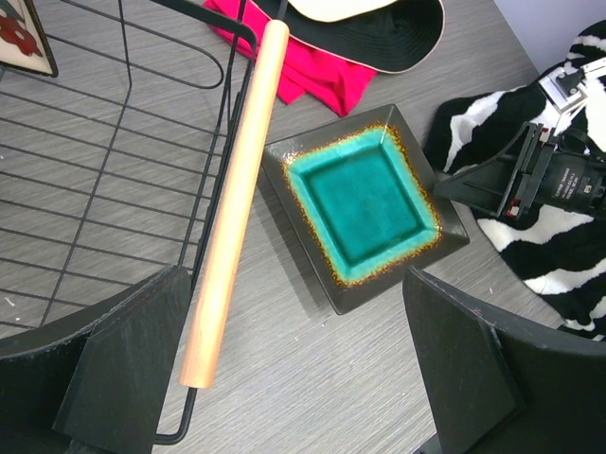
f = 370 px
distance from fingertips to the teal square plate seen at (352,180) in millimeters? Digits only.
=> 319
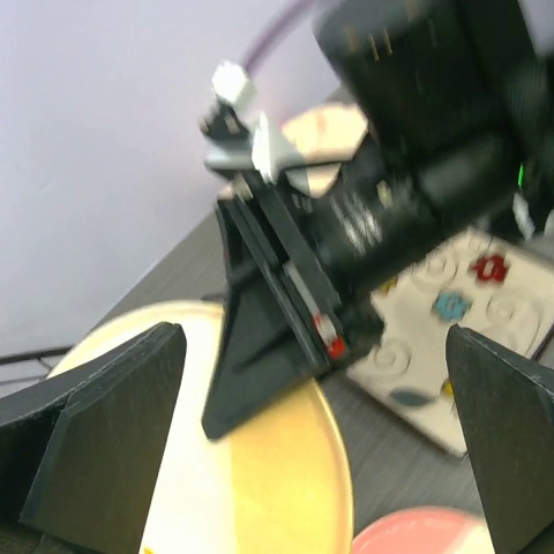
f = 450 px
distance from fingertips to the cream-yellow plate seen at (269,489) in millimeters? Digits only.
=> 120
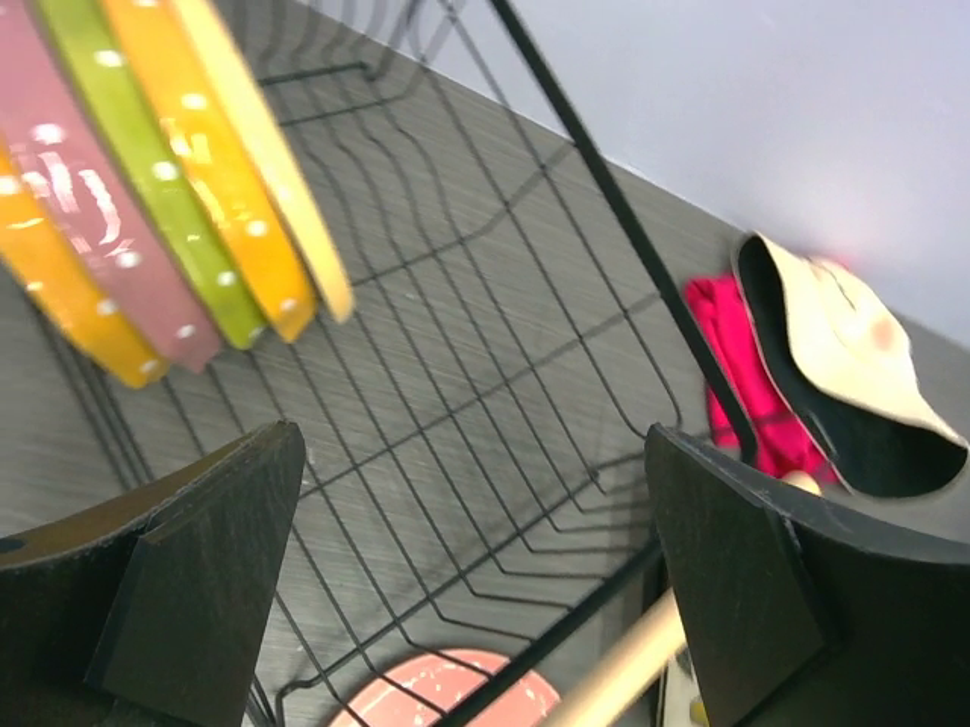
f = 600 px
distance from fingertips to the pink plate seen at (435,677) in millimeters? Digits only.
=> 301
